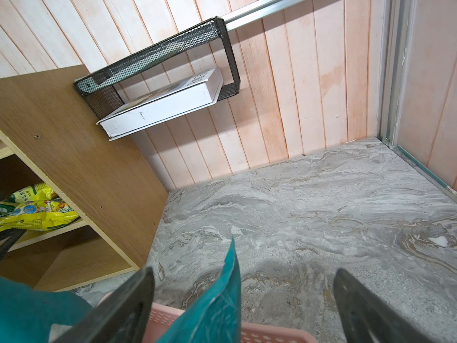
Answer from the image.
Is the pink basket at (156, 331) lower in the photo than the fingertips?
yes
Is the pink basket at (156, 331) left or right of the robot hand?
left
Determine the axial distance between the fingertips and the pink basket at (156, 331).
9.6 centimeters
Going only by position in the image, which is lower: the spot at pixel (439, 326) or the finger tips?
the spot at pixel (439, 326)
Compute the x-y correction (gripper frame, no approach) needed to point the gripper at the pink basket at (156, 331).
13.5 centimeters left, 25.1 centimeters down
